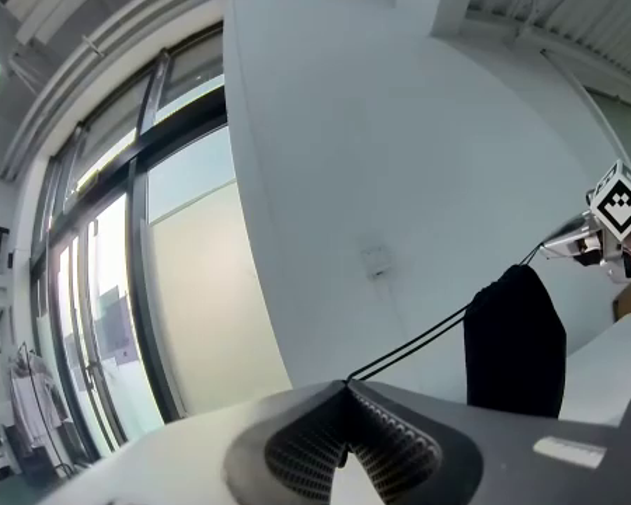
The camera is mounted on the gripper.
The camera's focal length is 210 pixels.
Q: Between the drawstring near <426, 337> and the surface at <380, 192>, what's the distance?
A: Roughly 50.2 centimetres.
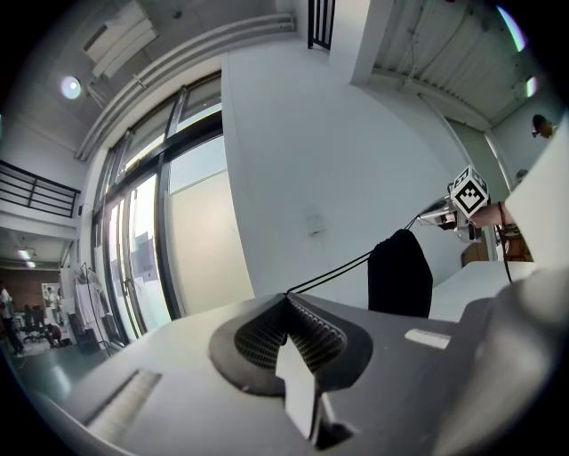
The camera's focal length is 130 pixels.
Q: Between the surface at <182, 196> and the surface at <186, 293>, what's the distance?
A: Roughly 98.2 centimetres.
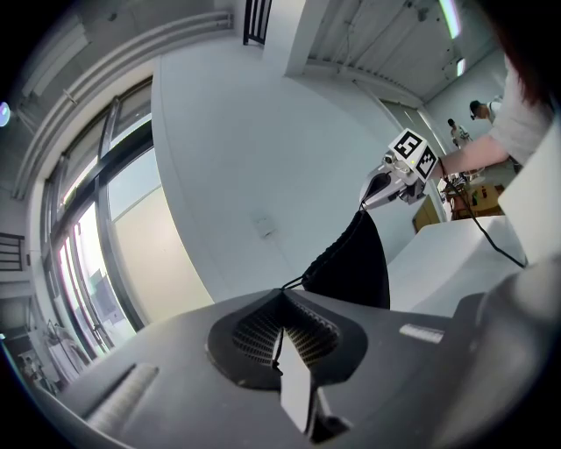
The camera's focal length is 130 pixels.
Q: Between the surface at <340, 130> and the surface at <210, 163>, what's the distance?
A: Roughly 93.1 centimetres.
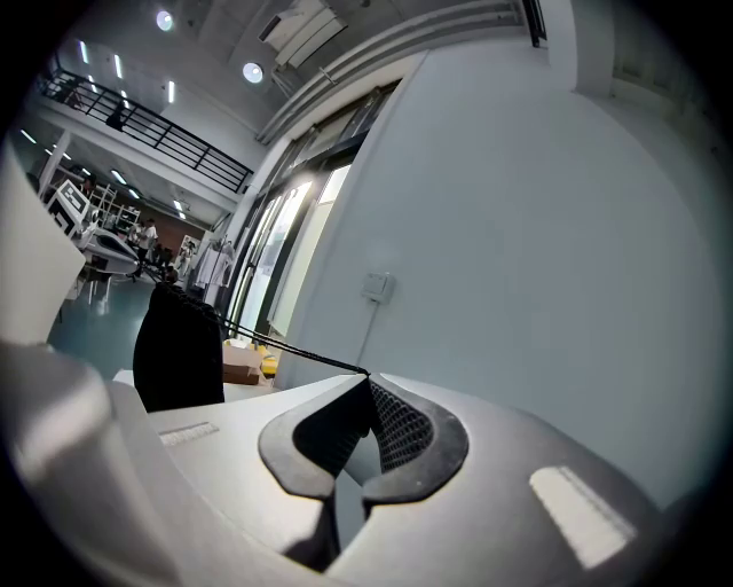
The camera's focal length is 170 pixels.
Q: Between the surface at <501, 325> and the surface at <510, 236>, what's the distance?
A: Roughly 22.8 centimetres.
